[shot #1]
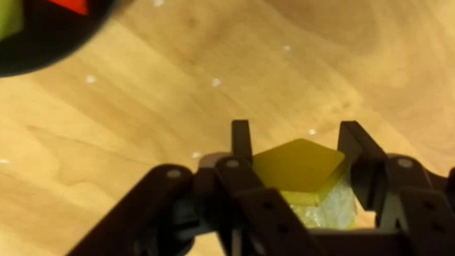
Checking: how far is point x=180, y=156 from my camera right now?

About 32.4 cm

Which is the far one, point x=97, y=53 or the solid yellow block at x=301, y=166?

Point x=97, y=53

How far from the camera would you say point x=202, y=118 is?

About 30.6 cm

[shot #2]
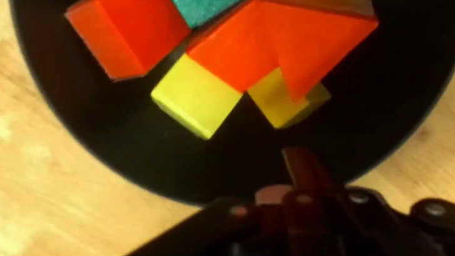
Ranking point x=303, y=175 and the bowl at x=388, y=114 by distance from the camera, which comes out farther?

The bowl at x=388, y=114

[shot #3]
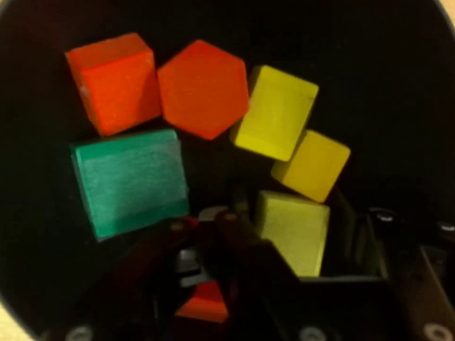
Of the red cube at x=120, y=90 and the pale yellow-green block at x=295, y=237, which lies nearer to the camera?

The red cube

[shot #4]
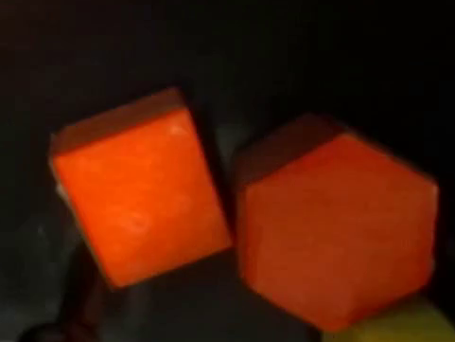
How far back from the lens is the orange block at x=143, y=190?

About 13.4 cm

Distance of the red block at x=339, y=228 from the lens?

About 13.5 cm

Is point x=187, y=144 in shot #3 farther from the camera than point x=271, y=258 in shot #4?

Yes

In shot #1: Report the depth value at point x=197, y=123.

About 30.8 cm

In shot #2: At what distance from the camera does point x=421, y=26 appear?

About 18.4 cm

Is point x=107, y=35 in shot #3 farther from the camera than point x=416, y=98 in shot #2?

No

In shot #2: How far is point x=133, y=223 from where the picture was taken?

About 27.9 cm

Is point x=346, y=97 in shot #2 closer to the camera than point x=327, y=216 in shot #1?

No

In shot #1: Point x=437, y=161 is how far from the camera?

About 35.0 cm

